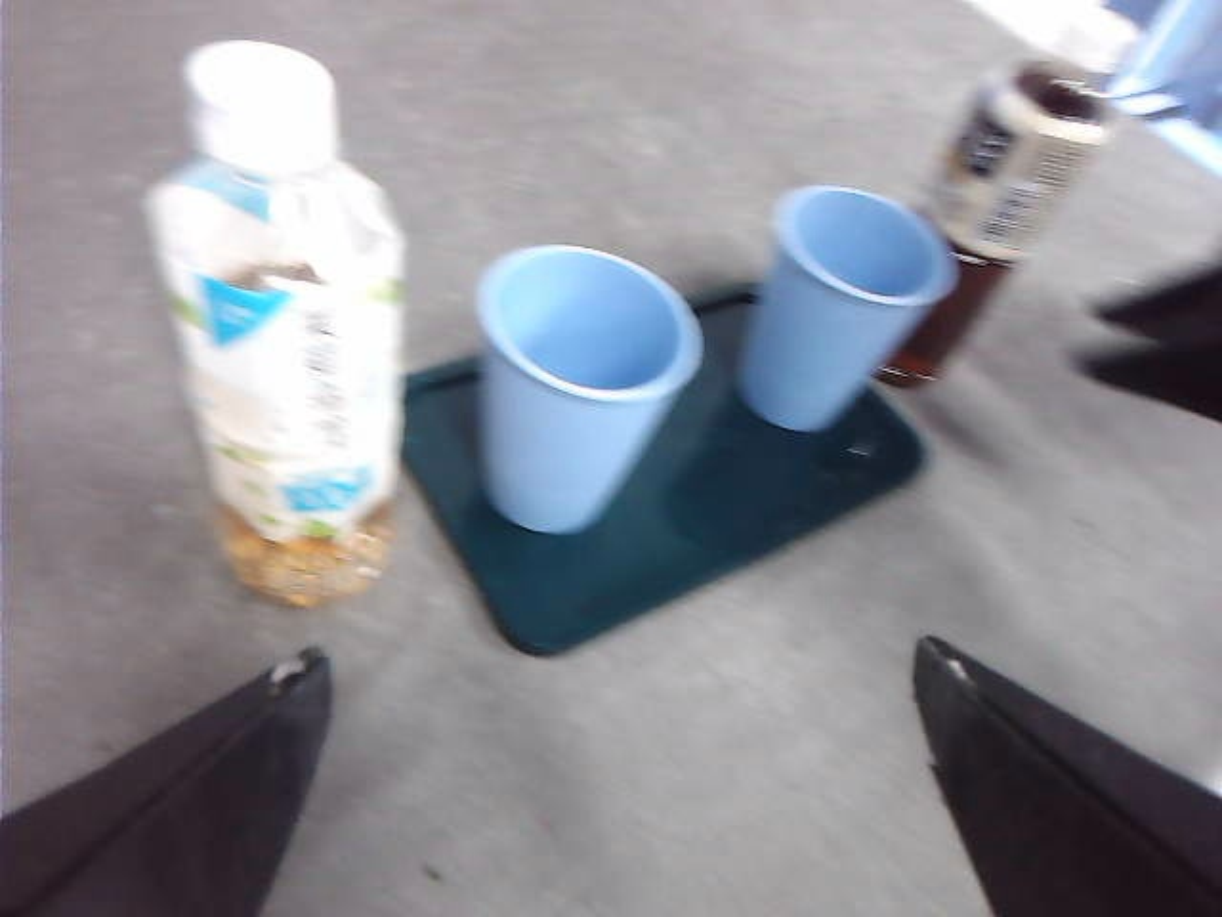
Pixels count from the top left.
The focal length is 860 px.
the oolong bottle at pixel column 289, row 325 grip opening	0.064 m.
